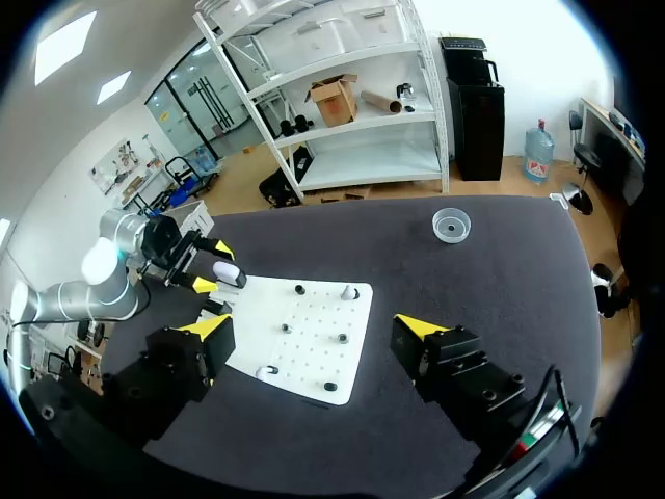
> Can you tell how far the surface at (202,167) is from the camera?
294.2 centimeters
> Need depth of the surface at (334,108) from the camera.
108.6 centimeters
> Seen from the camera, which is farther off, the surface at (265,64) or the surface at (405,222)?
the surface at (265,64)
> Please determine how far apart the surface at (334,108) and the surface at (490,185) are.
120.5 centimeters
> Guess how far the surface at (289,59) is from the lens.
111.3 centimeters
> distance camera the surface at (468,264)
24.7 centimeters
